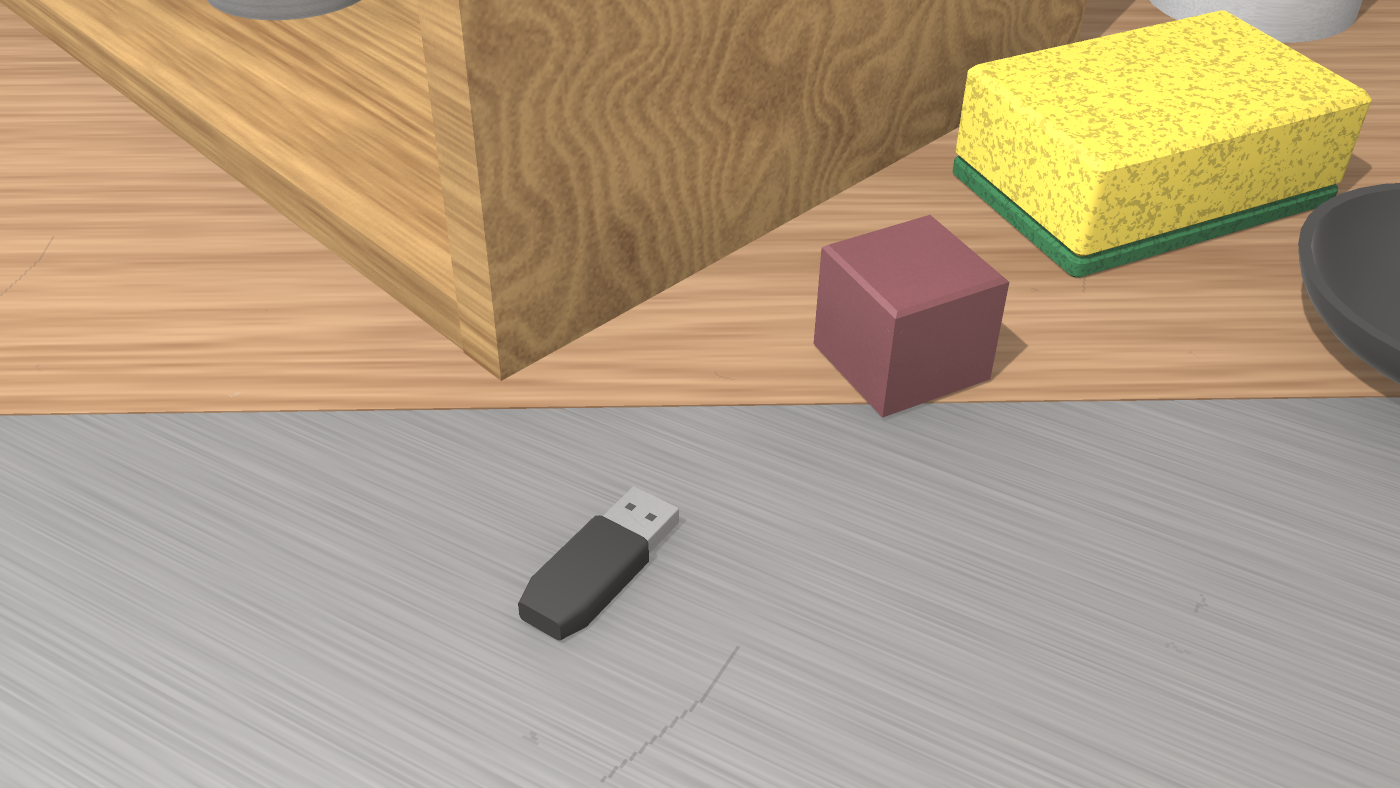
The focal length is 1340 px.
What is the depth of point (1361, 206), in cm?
34.7
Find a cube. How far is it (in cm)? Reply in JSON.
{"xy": [908, 313], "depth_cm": 29.2}
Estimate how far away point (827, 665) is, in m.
0.257
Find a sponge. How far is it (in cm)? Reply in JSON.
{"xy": [1154, 139], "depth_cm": 34.1}
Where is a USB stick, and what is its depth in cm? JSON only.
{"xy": [596, 564], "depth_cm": 26.7}
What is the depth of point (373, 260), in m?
0.343
